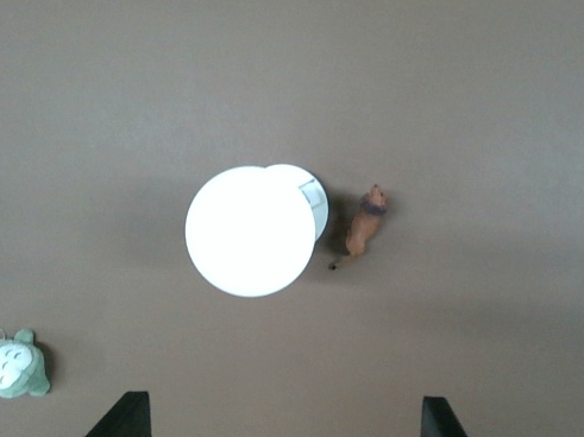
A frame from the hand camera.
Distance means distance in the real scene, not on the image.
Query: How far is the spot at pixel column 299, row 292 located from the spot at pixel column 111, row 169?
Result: My estimate is 0.314 m.
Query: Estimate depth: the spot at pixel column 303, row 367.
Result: Roughly 0.656 m from the viewpoint.
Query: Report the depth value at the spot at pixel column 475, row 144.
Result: 0.612 m from the camera.
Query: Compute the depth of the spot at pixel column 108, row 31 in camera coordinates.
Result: Roughly 0.644 m.
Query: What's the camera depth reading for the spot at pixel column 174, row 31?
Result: Maybe 0.636 m.
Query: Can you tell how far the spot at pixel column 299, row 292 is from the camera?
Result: Maybe 0.649 m.
